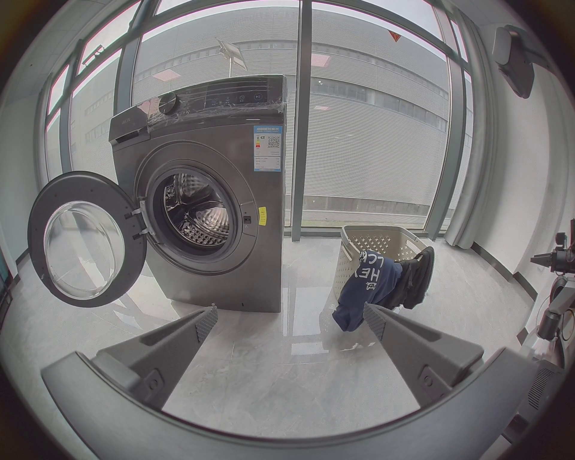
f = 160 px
What depth would a depth sensor at the camera report for point (266,355)? Use a full sentence.
Measured from the camera, point (266,355) is 48.6 centimetres away.
How far apart are point (292,330) and point (155,216) in real space, point to point? Use a full sentence.
distance from point (292,330) to point (155,216) is roughly 68.5 centimetres
What depth would a depth sensor at the camera report for point (241,356)? Use a full sentence.
As far as I can tell, point (241,356) is 47.5 centimetres from the camera.
